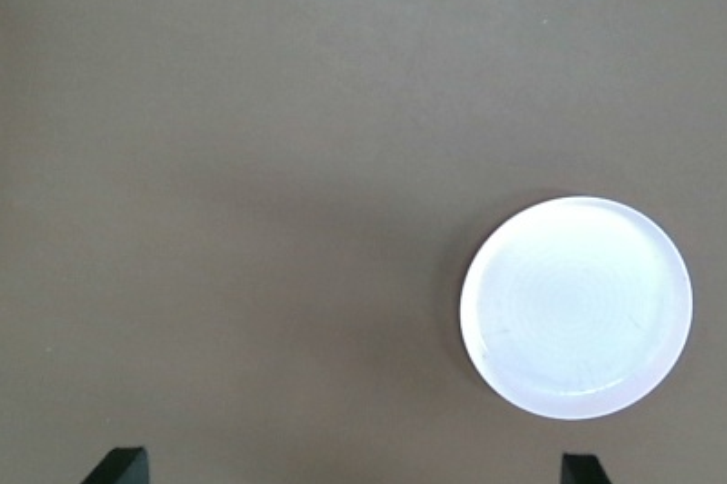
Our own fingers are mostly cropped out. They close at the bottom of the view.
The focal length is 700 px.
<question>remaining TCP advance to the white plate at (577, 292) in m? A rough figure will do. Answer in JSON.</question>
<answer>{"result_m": 0.40}</answer>
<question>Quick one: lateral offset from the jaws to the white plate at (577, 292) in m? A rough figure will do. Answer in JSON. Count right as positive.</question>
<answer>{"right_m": 0.15}</answer>
